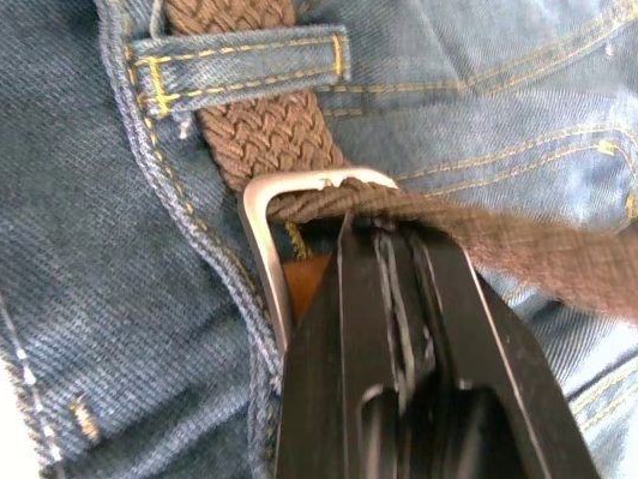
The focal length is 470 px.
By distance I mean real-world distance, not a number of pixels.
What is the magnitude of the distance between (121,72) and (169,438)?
68 millimetres

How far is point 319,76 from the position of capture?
0.374 ft

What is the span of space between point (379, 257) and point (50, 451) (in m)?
0.062

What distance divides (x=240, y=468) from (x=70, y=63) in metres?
0.084

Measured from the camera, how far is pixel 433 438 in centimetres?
6.4

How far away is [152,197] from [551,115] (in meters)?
0.124

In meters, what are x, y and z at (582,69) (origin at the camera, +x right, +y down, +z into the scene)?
(0.101, -0.065, 0.174)

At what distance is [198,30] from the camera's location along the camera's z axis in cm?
9.6

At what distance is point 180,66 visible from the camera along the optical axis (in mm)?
94

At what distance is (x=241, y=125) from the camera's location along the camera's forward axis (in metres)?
0.102

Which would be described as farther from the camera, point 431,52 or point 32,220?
point 431,52

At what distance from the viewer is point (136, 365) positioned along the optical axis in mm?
86

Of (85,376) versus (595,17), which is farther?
(595,17)

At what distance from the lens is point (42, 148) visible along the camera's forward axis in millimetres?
88

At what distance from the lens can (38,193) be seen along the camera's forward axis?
0.283ft

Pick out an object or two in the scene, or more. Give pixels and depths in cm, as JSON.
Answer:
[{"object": "buckle", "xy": [268, 241], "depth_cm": 9.4}]

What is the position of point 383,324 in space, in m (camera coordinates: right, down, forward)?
(0.008, 0.011, 0.062)

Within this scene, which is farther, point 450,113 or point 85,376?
point 450,113
